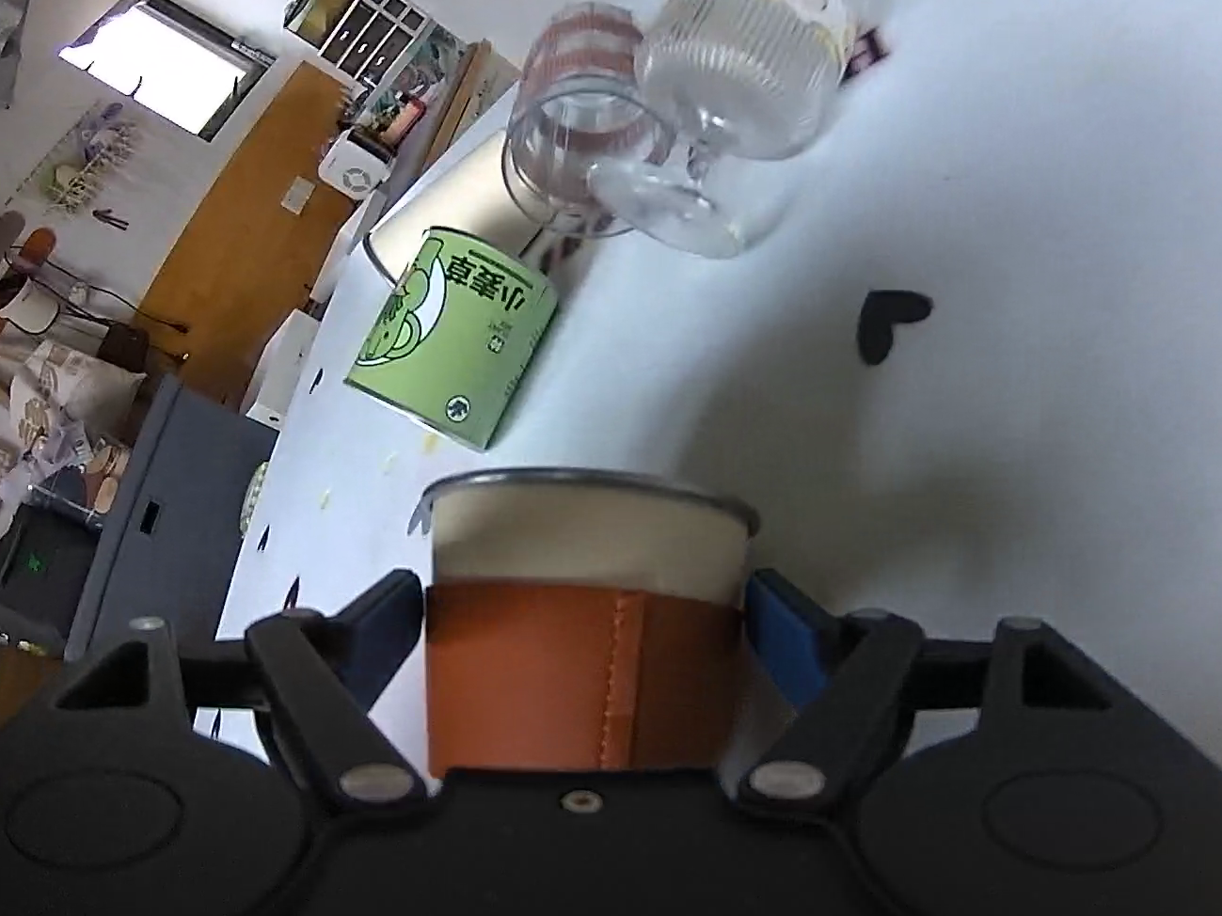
**Before I pick it up, is the green printed tin cup wider than 3 cm?**
yes

**What depth would a depth sensor at the camera report for the green printed tin cup?**
28.8 cm

